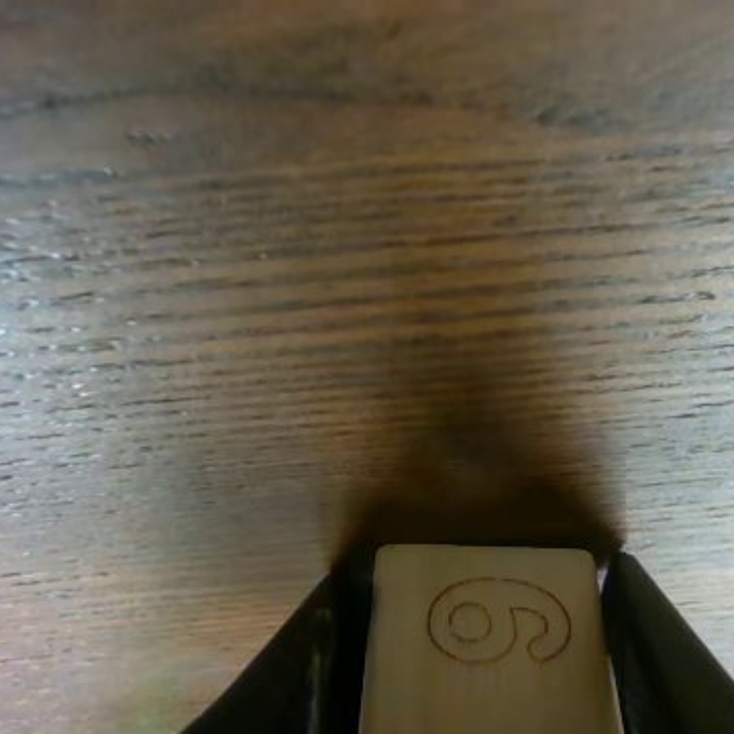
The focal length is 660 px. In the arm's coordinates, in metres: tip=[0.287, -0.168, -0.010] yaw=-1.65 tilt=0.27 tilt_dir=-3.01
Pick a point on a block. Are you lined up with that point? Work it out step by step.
Block: pixel (484, 639)
Where the gripper would land: (456, 581)
Error right in the picture ≈ 0.003 m
Error up in the picture ≈ 0.013 m (as if seen from straight overhead; perspective puts the point's pixel below the landing spot)
Picture right, in the arm's axes = (cos(yaw), sin(yaw)) = (cos(-1.65), sin(-1.65)) = (-0.079, -0.997)
Picture up, in the arm's axes = (-sin(yaw), cos(yaw)) = (0.997, -0.079)
Move = error right × picture right + error up × picture up = 0.003 × (-0.079, -0.997) + 0.013 × (0.997, -0.079) = (0.013, -0.004) m
Goal = tip + move = (0.287, -0.168) + (0.013, -0.004) = (0.300, -0.172) m
Distance to move = √(0.013² + (-0.004)²) = 0.014 m
Lined up (within 0.02 m)? 0.014 < 0.02, so yes
